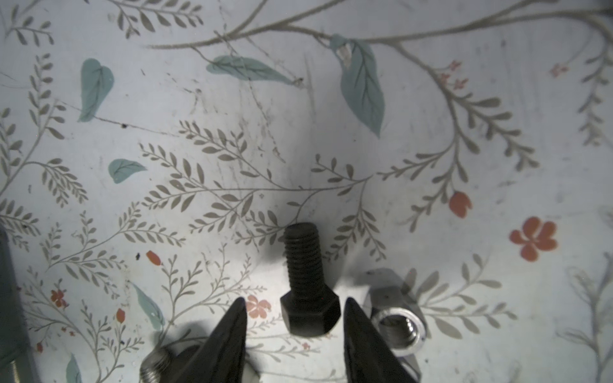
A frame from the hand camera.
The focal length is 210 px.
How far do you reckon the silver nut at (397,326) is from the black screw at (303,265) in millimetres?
51 mm

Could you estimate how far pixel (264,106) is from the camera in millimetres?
95 mm

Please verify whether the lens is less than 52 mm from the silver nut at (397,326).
No

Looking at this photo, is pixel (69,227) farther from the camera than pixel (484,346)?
Yes

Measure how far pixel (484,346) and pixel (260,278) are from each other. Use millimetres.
109 mm

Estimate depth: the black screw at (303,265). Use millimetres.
89 mm

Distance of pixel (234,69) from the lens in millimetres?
94 mm

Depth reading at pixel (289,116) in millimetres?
94 mm

